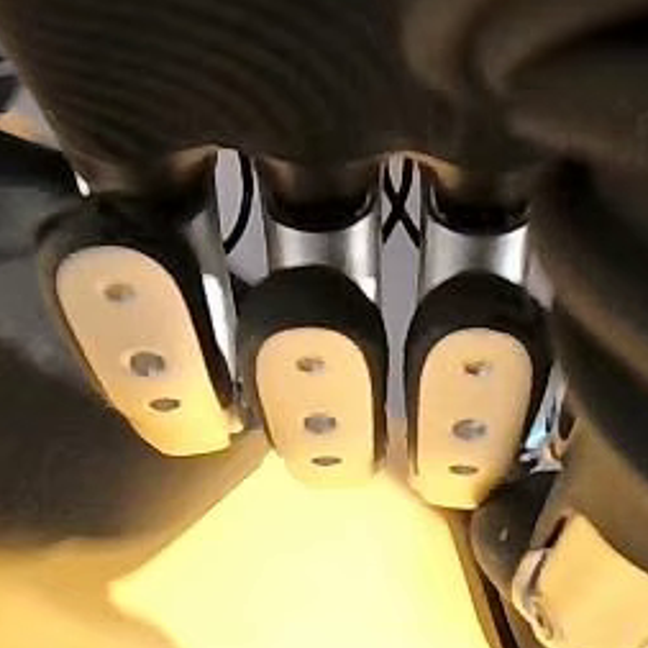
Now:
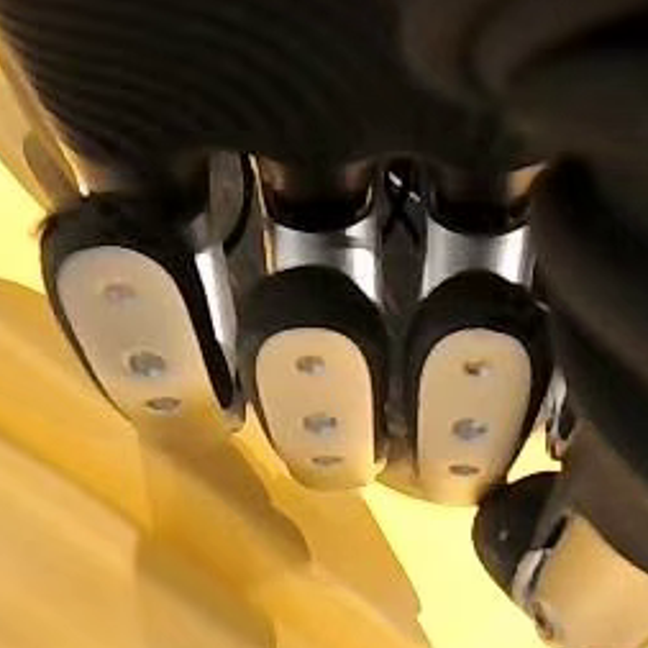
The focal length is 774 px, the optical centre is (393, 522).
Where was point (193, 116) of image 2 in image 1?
on the gripper
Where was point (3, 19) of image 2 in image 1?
on the gripper
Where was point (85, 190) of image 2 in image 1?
on the gripper
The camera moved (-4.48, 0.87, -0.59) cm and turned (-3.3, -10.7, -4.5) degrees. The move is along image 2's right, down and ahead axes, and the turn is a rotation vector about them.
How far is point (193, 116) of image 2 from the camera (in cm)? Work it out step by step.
Same point in image 1: it moves with the camera, so can't triangulate
Depth ≈ 7.6 cm
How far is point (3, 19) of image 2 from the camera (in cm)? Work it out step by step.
Same point in image 1: it moves with the camera, so can't triangulate
Depth ≈ 6.7 cm
